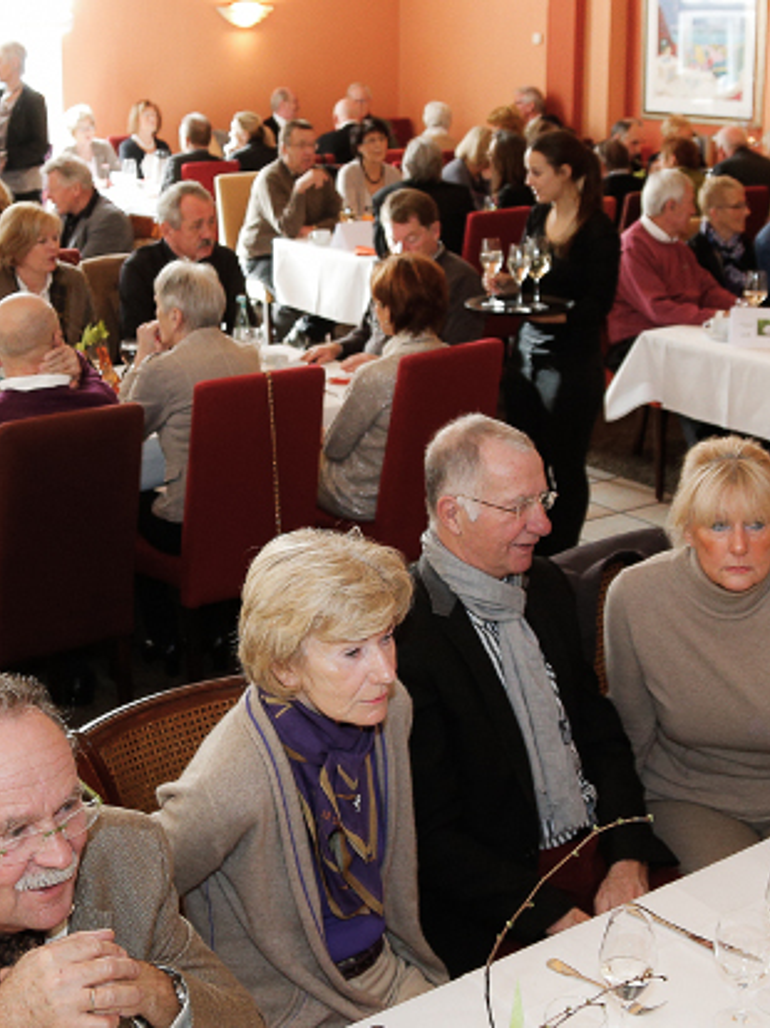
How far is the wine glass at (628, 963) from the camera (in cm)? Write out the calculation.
Edges: (640, 911), (621, 1005)
Physical size ≈ 11.9 cm
Size in the image = √((640 − 621)² + (1005 − 911)²) = 96 px
Focal length ≈ 1440 px
Distance from the camera = focal length × physical size ÷ size in the image = 1440 × 11.9 ÷ 96 = 178.5 cm
